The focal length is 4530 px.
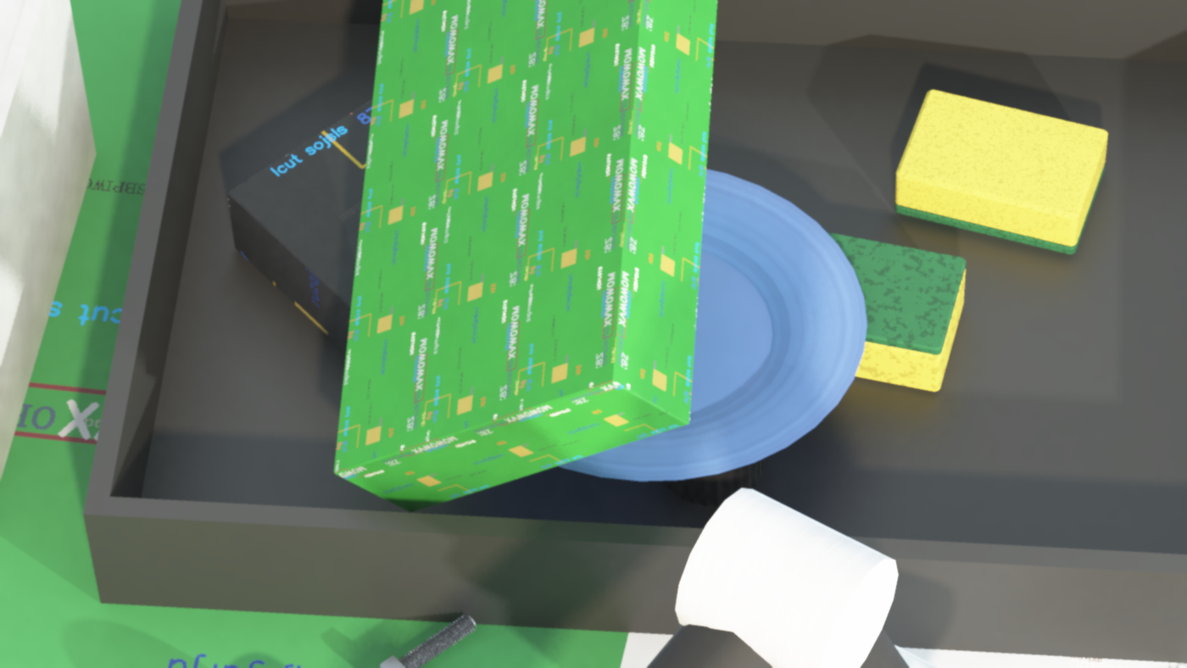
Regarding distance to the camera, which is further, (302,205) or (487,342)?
(302,205)

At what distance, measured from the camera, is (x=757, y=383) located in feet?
7.392

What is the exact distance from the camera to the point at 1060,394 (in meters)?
2.303

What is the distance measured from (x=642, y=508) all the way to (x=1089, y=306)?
0.263m

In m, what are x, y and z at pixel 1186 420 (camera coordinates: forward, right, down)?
(2.291, 0.300, 0.044)

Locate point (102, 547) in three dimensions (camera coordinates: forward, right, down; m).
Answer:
(2.204, -0.239, 0.104)

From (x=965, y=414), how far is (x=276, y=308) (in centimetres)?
36.1

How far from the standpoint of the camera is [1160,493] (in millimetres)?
2263

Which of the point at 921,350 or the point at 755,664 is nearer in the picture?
the point at 755,664

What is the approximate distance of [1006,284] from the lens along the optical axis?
2348mm

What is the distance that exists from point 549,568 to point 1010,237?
339 millimetres

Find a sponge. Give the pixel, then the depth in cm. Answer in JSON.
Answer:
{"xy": [1000, 171], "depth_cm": 235.4}

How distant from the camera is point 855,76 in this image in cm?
244.0

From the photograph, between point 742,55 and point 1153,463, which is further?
point 742,55

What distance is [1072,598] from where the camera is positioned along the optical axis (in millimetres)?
2168

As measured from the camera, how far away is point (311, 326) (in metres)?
2.343

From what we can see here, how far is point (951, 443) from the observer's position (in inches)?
89.99

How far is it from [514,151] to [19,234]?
0.885 feet
